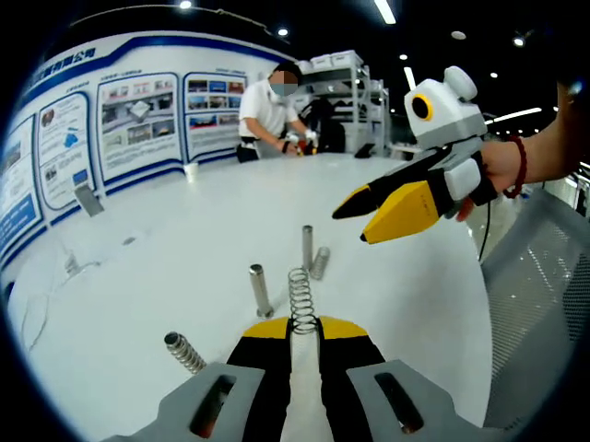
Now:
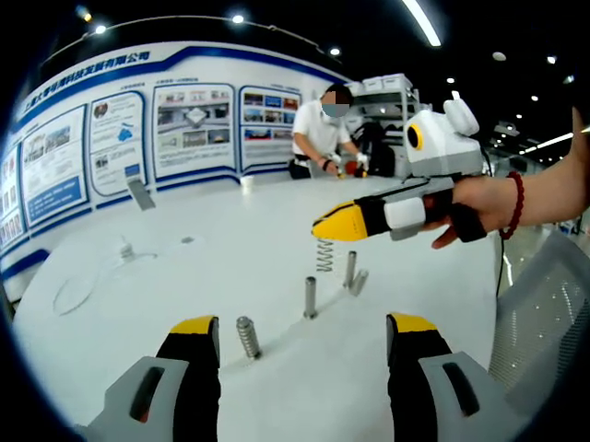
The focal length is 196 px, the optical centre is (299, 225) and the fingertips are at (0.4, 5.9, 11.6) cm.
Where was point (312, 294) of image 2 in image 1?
[262, 286]
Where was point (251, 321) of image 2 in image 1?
[181, 336]
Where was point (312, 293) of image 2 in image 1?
[262, 284]
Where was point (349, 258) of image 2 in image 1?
[304, 234]
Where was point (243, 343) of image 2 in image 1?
[179, 360]
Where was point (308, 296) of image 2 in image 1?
[258, 290]
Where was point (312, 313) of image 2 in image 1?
[268, 310]
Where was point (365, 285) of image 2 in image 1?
[328, 266]
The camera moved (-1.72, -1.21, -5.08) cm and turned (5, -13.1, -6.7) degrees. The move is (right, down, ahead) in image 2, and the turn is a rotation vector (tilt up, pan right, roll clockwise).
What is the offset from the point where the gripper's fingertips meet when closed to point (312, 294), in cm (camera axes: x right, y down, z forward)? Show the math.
Same point in image 1: (262, 286)
Lens distortion: too large to triangulate
Estimated depth ≈ 20.7 cm
Right of the camera ≈ 1.4 cm
Down from the camera ≈ 7.6 cm
Offset = (right, down, depth) - fingertips = (1.4, 7.6, 20.7) - (0.4, 5.9, 11.6) = (1.0, 1.7, 9.1) cm
Is that point where the fingertips would close? no
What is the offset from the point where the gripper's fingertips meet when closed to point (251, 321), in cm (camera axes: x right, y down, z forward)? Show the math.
Same point in image 1: (181, 336)
Lens distortion: too large to triangulate
Estimated depth ≈ 15.5 cm
Right of the camera ≈ -4.3 cm
Down from the camera ≈ 8.5 cm
Offset = (right, down, depth) - fingertips = (-4.3, 8.5, 15.5) - (0.4, 5.9, 11.6) = (-4.7, 2.6, 3.9) cm
Is that point where the fingertips would close? no
